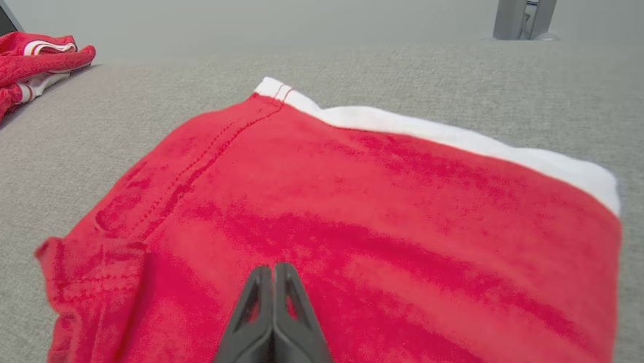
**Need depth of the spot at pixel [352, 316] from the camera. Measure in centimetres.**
Maybe 11.3 centimetres.

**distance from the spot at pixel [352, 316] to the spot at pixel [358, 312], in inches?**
My estimate is 0.1 inches.

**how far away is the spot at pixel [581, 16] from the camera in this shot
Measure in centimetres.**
It's 53.1 centimetres away.

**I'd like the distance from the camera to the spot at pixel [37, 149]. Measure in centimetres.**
Maybe 27.0 centimetres.

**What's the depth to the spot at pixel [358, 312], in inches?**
It's 4.5 inches away.

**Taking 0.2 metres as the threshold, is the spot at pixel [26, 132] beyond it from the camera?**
yes

